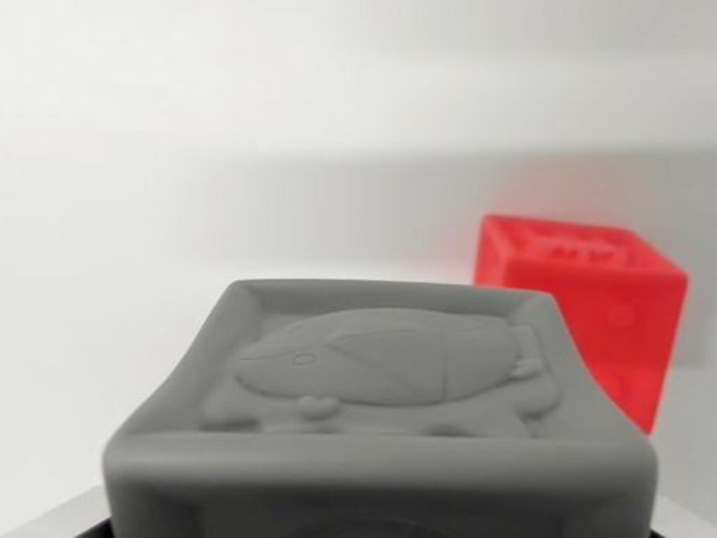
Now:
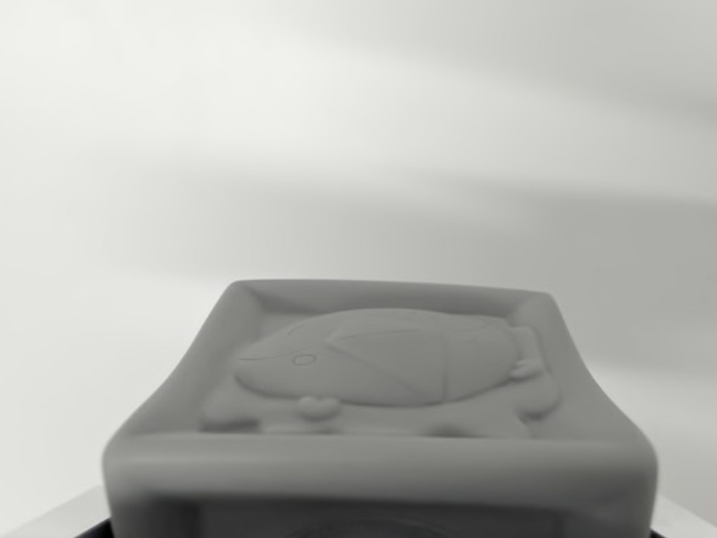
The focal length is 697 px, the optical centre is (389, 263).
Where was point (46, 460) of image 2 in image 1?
out of view
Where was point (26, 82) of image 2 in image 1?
out of view
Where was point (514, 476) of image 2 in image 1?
moved
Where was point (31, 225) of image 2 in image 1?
out of view
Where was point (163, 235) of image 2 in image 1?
out of view
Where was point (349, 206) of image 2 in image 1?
out of view
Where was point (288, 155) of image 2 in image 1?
out of view
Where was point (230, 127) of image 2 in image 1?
out of view
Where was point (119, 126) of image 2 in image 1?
out of view
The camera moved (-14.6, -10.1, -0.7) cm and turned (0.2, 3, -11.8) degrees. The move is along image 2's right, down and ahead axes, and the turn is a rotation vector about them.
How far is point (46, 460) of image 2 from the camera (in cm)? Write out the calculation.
Same point in image 1: out of view, so can't triangulate
Depth by eye ≈ 25.9 cm
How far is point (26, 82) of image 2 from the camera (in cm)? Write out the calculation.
Same point in image 1: out of view, so can't triangulate
Depth by eye ≈ 22.1 cm
